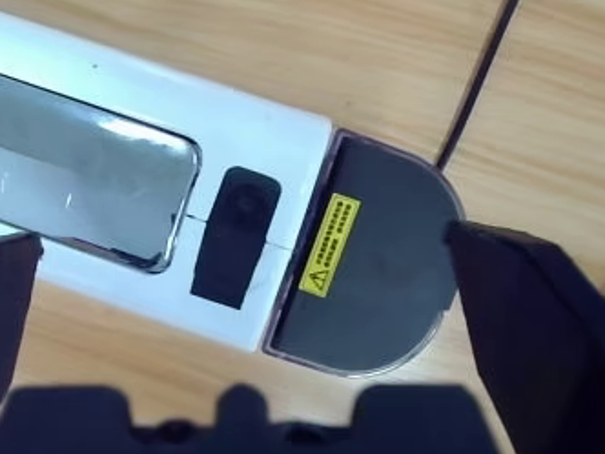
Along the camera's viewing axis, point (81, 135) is 18.2 centimeters out.
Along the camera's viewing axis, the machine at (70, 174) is 18.2 centimeters out.
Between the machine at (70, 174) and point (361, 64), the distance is 26.8 centimeters.
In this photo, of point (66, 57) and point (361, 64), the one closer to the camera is point (66, 57).
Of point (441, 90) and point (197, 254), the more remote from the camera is point (441, 90).
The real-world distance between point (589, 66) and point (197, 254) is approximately 33.8 centimeters.
